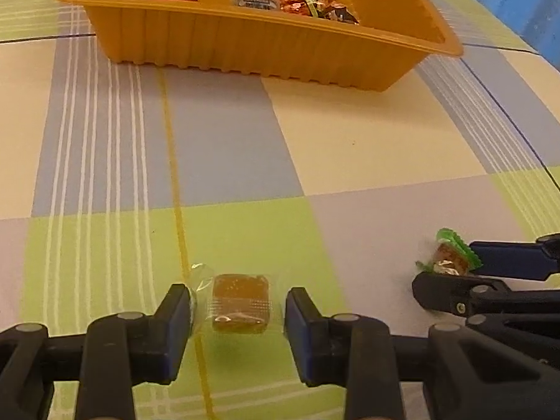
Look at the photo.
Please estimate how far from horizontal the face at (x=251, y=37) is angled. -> 69 degrees
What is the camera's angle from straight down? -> 41 degrees
